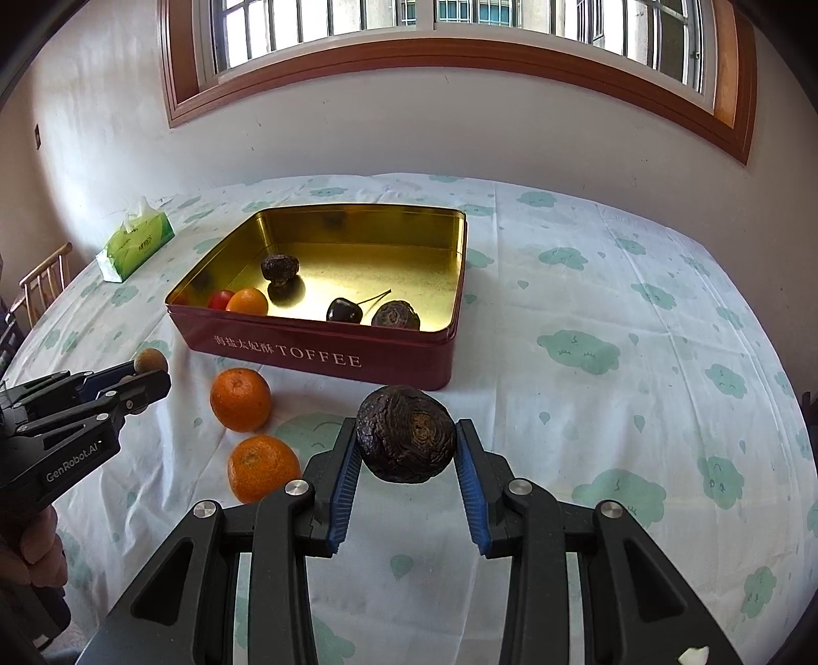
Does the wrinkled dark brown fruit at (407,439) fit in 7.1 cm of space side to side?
yes

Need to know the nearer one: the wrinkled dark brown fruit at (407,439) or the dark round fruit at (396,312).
It's the wrinkled dark brown fruit.

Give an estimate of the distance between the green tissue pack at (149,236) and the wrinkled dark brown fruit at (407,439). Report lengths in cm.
approx 53.4 cm

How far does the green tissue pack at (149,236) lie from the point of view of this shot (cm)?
Approximately 35.8 cm.

